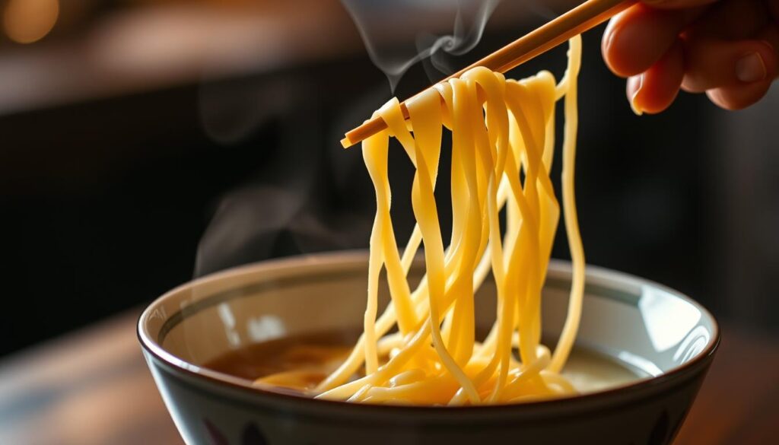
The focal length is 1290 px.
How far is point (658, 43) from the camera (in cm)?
47.0
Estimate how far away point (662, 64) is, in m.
0.48
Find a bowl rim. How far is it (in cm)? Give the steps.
Position in the image: (416, 408)
Opposite edges: (140, 338), (710, 357)
Size in pixels = sqrt((710 - 140)^2 + (357 - 338)^2) = 570 px
Real size: about 15.7 cm
Distance = focal length * real size / size in pixels = 1290 * 15.7 / 570 = 35.5 cm
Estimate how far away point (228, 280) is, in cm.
46.4
